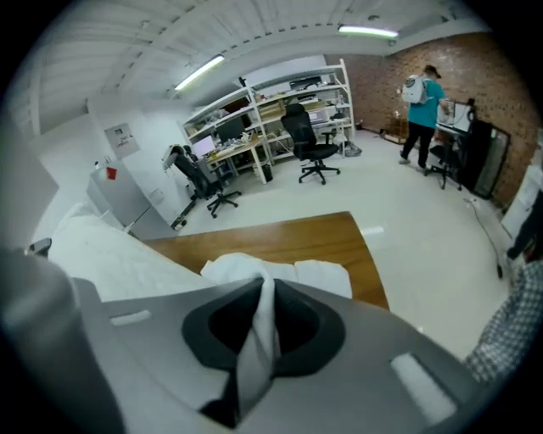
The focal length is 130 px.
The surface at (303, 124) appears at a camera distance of 46 inches.
